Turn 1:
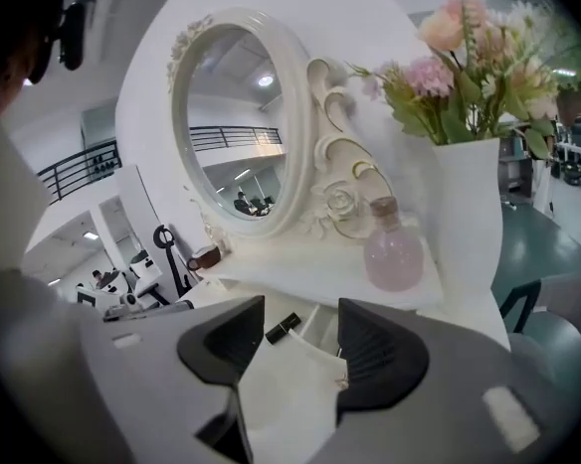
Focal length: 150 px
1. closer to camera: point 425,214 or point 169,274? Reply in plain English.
Pretty sure it's point 425,214.
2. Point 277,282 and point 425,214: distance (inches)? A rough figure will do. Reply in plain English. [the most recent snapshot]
Close to 12 inches.
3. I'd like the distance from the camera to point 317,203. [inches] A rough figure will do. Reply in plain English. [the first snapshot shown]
Roughly 11 inches from the viewpoint.
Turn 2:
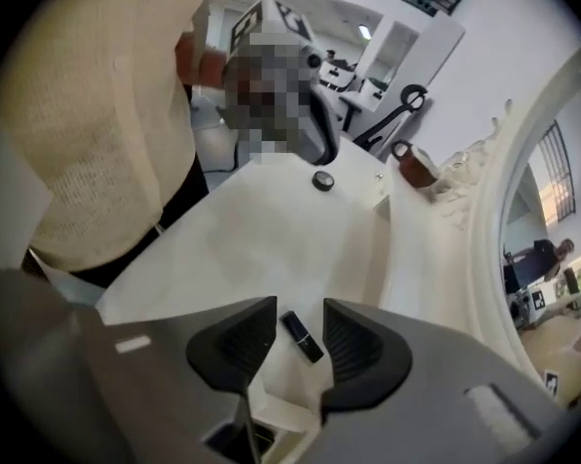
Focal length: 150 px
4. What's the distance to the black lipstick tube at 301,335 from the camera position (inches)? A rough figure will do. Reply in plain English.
Looks like 7 inches.
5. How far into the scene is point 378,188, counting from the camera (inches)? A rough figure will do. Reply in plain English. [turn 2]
13 inches or so.
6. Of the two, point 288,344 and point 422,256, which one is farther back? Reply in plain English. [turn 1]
Looks like point 288,344.
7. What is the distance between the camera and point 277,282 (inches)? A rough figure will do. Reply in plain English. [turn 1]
Close to 11 inches.
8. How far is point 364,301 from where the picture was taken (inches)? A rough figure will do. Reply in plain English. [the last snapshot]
Maybe 9 inches.
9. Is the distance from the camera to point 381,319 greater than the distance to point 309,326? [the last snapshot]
no
